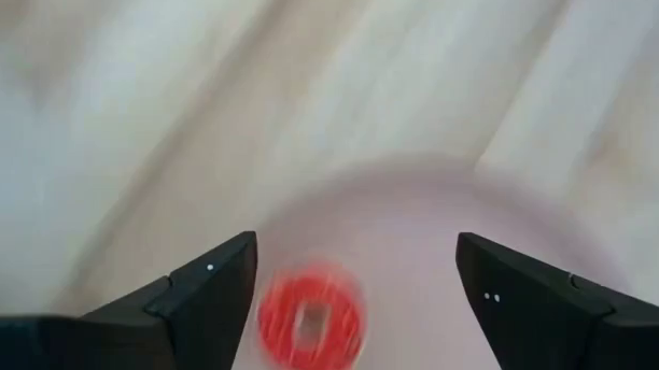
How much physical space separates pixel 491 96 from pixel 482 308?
134 mm

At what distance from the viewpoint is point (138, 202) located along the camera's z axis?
166 mm

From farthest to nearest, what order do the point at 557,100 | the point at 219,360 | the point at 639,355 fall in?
1. the point at 557,100
2. the point at 219,360
3. the point at 639,355

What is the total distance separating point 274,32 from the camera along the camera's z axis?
0.186m

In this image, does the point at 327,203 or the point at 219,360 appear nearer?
the point at 219,360

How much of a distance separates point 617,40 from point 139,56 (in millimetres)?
263

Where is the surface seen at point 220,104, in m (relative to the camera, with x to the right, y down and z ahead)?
(-0.055, -0.041, 0.177)

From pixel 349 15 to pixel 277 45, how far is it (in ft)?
0.141

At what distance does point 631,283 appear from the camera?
176 millimetres

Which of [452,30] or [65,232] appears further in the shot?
[452,30]

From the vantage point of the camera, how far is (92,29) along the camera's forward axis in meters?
0.179

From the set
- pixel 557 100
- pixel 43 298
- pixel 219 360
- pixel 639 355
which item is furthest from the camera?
pixel 557 100

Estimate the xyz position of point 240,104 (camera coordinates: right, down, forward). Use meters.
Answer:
(-0.045, -0.041, 0.178)

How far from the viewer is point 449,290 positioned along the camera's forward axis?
169mm

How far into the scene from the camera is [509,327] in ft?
0.263

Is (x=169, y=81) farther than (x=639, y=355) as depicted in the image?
Yes

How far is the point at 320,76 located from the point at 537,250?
143 millimetres

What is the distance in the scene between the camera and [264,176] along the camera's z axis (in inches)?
6.79

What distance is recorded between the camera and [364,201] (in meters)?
0.174

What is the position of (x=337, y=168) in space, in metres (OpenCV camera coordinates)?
(0.004, -0.008, 0.176)

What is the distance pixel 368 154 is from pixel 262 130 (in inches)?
2.17

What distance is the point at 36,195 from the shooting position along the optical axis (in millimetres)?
163

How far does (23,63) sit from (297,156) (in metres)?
0.145
